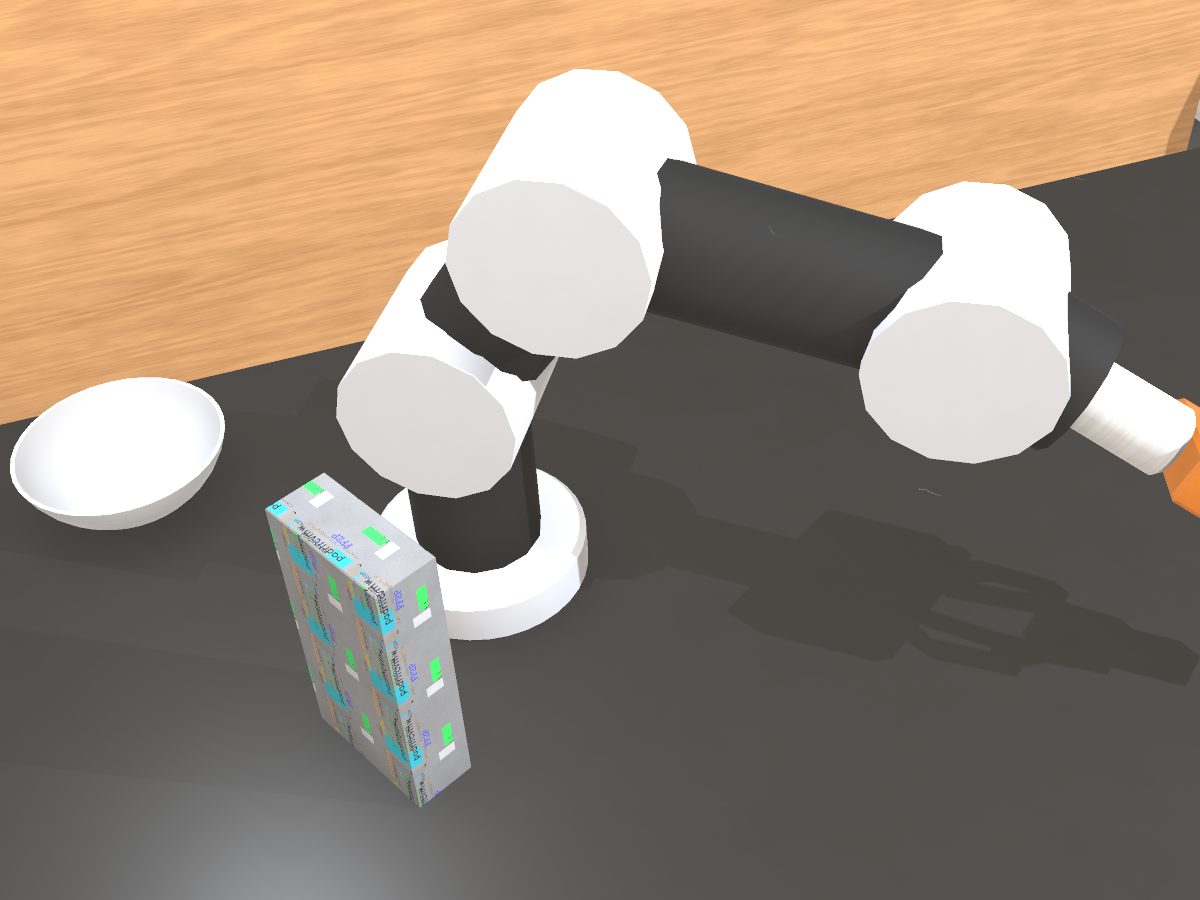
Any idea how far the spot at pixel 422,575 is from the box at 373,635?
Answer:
approx. 4.2 centimeters
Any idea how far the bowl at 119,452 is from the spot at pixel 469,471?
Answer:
approx. 36.6 centimeters
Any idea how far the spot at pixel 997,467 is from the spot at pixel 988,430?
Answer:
approx. 26.6 centimeters
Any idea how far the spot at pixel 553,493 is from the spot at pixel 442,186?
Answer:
approx. 37.9 centimeters
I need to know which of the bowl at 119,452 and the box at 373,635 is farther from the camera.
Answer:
the bowl
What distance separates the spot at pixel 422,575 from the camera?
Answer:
approx. 72.9 centimeters
